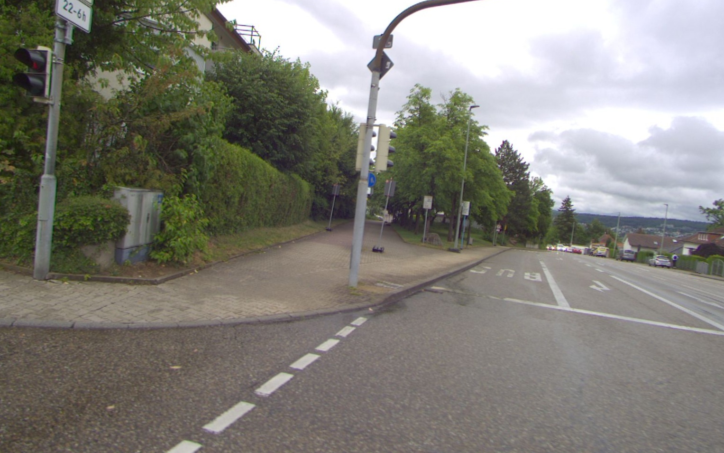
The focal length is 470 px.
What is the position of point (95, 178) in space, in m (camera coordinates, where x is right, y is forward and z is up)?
(-4.09, 7.11, 0.70)

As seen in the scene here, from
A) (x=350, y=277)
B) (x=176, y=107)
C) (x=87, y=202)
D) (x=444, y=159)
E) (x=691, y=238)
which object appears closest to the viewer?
(x=87, y=202)

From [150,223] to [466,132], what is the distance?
25564 millimetres

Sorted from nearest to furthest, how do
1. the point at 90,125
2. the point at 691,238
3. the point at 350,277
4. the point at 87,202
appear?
1. the point at 87,202
2. the point at 90,125
3. the point at 350,277
4. the point at 691,238

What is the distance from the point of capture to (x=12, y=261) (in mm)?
6034

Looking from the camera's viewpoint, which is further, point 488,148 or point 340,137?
point 340,137

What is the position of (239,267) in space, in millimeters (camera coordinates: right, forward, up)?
(-2516, 9596, -811)

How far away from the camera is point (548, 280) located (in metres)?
18.2

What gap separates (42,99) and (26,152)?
1734 mm

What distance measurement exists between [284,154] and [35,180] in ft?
42.5

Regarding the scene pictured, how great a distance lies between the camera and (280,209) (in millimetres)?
18667

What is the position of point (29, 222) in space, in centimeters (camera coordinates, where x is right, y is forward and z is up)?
(-446, 620, 5)

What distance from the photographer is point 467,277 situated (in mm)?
15999

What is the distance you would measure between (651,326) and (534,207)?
237 feet

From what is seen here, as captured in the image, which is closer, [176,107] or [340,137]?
[176,107]

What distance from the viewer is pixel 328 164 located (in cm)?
2884

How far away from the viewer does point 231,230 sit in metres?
13.1

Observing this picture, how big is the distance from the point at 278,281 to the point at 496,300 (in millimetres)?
5059

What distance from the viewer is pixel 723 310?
1429 centimetres

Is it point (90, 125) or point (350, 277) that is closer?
point (90, 125)

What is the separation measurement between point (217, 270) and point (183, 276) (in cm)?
125

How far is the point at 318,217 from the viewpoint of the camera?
31988 mm

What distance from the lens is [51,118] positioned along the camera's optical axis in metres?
6.84
